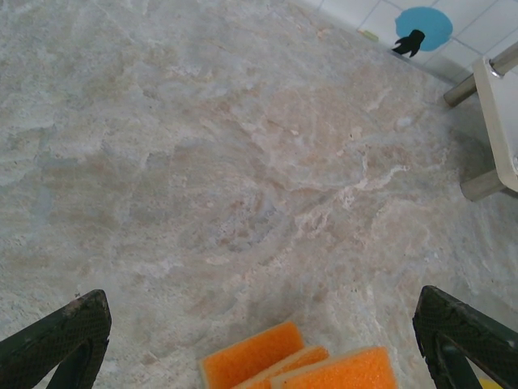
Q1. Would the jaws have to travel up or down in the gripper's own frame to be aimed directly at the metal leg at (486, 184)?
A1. down

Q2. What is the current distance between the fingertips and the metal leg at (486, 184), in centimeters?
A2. 37.5

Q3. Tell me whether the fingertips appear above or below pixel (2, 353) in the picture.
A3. above

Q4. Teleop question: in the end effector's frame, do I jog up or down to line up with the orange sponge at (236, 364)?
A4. down

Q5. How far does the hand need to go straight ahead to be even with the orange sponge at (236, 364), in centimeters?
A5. 5.5

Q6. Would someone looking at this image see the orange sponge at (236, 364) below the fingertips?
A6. yes

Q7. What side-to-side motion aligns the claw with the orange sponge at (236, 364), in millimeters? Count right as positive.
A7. -15

